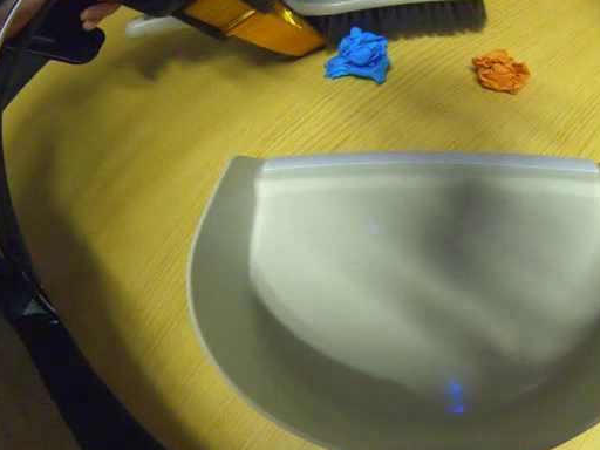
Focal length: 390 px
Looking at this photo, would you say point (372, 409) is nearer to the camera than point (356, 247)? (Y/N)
Y
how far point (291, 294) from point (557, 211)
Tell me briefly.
12.9 cm or so.
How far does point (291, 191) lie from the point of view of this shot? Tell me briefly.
18.2 cm, roughly.
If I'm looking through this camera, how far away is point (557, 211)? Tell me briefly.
13.9 cm.
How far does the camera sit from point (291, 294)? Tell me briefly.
Point (291, 294) sits about 16.6 cm away.
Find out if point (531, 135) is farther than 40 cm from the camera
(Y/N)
N
